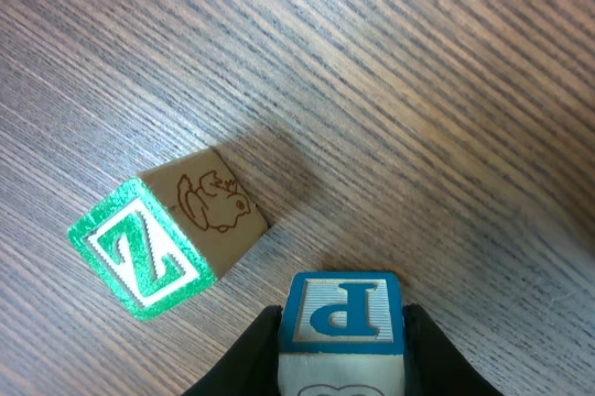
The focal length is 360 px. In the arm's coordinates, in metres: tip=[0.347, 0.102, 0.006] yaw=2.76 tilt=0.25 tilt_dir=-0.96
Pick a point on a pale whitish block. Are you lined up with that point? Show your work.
Pale whitish block: pixel (346, 362)
Where the gripper would land: (341, 325)
Offset right in the picture ≈ 0.006 m
Offset up in the picture ≈ 0.008 m, after correcting for the viewing angle (in raw pixels, the point is below the landing spot)
Picture right, in the arm's axes = (cos(yaw), sin(yaw)) = (cos(2.76), sin(2.76)) = (-0.928, 0.372)
Picture up, in the arm's axes = (-sin(yaw), cos(yaw)) = (-0.372, -0.928)
Move = offset right × picture right + offset up × picture up = 0.006 × (-0.928, 0.372) + 0.008 × (-0.372, -0.928) = (-0.009, -0.005) m
Target = tip + move = (0.347, 0.102) + (-0.009, -0.005) = (0.338, 0.097) m
Distance to move = √((-0.009)² + (-0.005)²) = 0.010 m
Lined up (within 0.02 m)? 0.010 < 0.02, so yes
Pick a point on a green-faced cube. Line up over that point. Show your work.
Green-faced cube: pixel (170, 231)
Where the gripper would land: (341, 325)
Offset right in the picture ≈ -0.035 m
Offset up in the picture ≈ 0.031 m
Picture right, in the arm's axes = (cos(yaw), sin(yaw)) = (cos(2.76), sin(2.76)) = (-0.928, 0.372)
Picture up, in the arm's axes = (-sin(yaw), cos(yaw)) = (-0.372, -0.928)
Move = offset right × picture right + offset up × picture up = -0.035 × (-0.928, 0.372) + 0.031 × (-0.372, -0.928) = (0.021, -0.042) m
Target = tip + move = (0.347, 0.102) + (0.021, -0.042) = (0.368, 0.060) m
Distance to move = √(0.021² + (-0.042)²) = 0.047 m
Lined up to begin with (within 0.02 m)? 0.047 ≥ 0.02, so no
